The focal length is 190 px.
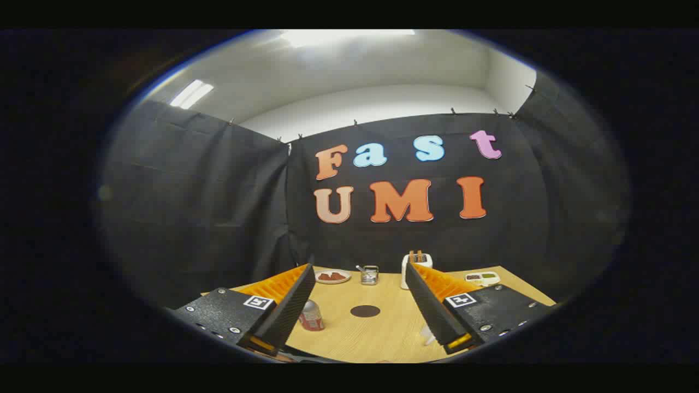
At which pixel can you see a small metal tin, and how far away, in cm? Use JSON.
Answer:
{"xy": [369, 275], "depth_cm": 63.7}

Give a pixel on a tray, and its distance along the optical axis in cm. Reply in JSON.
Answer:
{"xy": [483, 278], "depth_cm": 46.0}

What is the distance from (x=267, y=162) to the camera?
3.626 ft

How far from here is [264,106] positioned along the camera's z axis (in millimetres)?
1459

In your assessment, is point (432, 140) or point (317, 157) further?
point (317, 157)

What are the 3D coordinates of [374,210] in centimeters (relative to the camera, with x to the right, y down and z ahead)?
(8.0, 1.2, 90.0)

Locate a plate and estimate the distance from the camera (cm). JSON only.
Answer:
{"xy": [332, 277], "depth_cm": 71.6}

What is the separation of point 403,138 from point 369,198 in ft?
1.515

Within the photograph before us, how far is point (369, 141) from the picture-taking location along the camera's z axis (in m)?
0.980

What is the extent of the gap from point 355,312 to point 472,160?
93.1 cm

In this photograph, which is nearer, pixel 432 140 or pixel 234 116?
pixel 432 140

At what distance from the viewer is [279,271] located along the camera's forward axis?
105.2 cm

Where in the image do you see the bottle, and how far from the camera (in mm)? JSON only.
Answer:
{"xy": [312, 316], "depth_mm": 280}

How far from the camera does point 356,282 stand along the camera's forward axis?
647mm

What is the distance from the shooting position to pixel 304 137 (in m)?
1.229

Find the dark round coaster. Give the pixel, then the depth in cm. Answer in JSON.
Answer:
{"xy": [365, 311], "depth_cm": 39.0}

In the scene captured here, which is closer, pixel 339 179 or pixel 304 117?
pixel 339 179

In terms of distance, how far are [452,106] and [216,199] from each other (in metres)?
1.712

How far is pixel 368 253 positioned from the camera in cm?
90.6

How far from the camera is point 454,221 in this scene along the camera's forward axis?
0.739 meters

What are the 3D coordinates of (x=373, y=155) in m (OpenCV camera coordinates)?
(0.083, -0.363, 0.950)

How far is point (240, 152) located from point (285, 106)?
117.1 cm

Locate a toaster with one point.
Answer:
(406, 277)
